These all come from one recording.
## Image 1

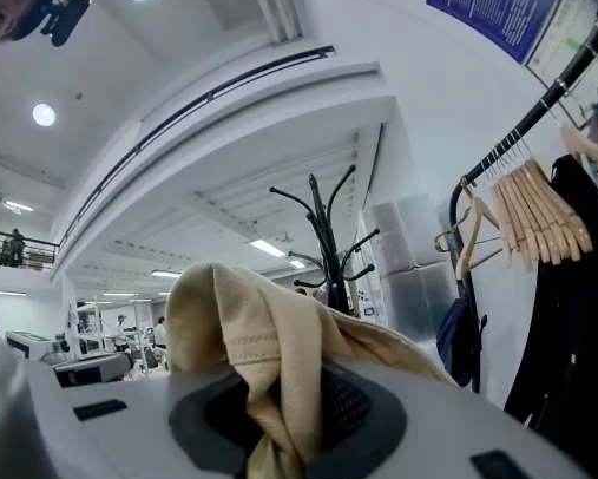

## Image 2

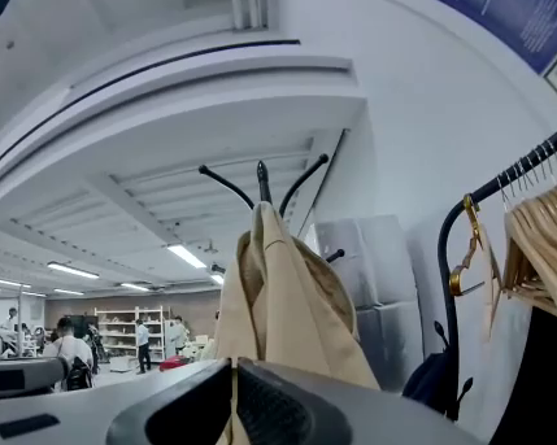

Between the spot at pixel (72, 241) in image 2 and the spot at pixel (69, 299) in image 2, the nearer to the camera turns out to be the spot at pixel (72, 241) in image 2.
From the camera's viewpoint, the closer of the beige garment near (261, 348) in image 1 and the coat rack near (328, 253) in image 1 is the beige garment.
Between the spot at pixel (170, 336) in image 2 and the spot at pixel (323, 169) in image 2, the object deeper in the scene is the spot at pixel (170, 336) in image 2.
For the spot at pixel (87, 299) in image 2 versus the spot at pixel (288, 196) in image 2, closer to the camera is the spot at pixel (288, 196) in image 2.
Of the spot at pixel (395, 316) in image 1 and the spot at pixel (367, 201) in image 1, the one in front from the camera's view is the spot at pixel (395, 316) in image 1.
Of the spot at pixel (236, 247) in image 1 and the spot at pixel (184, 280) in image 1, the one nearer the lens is the spot at pixel (184, 280) in image 1.
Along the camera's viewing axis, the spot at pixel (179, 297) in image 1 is 8.3 cm out.
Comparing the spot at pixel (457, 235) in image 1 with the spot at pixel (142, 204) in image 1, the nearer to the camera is the spot at pixel (457, 235) in image 1.
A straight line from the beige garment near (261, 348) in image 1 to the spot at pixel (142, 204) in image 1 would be 195.8 cm long.
